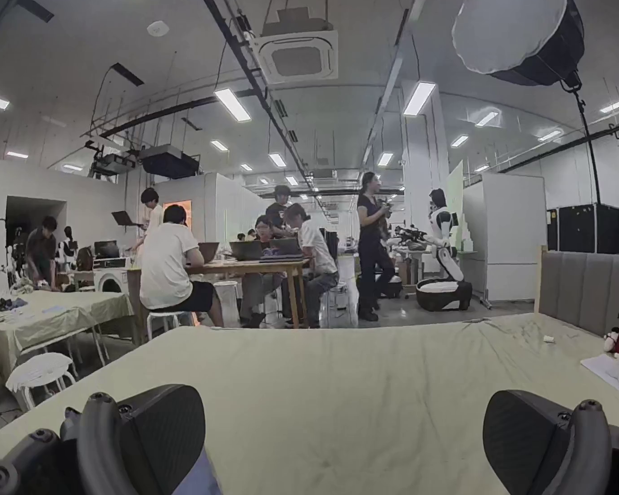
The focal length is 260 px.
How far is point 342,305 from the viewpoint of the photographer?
3.404 m

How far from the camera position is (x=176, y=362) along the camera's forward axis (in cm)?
80.4

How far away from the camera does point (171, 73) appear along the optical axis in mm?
4115

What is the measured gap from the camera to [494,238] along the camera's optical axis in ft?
8.735

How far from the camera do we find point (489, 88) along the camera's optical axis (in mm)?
4621

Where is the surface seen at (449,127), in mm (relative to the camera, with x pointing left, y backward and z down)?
(-3850, -6067, -3546)

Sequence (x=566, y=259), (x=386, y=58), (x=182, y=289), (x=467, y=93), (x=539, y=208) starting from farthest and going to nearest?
1. (x=467, y=93)
2. (x=386, y=58)
3. (x=539, y=208)
4. (x=182, y=289)
5. (x=566, y=259)

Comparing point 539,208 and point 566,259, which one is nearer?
point 566,259

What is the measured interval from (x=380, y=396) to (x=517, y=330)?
0.772 m

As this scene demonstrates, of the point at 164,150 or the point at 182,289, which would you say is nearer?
the point at 182,289

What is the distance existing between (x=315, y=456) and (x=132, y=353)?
2.913 ft

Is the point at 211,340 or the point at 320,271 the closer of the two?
the point at 211,340

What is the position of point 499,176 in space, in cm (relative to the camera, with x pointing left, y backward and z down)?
(-240.7, -261.5, -98.4)

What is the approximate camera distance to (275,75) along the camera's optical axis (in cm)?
307.0

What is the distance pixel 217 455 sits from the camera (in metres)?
0.372

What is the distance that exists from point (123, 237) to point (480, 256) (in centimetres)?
825.3

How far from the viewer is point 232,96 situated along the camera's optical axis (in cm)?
375.4

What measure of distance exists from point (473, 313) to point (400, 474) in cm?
283.7

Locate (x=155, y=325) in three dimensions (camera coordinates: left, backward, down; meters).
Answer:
(1.124, -1.600, 0.526)

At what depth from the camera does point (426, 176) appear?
18.444 feet

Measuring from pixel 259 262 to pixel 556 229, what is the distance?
4785 mm

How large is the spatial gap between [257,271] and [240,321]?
3.337 ft

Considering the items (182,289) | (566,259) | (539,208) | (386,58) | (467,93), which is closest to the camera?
(566,259)
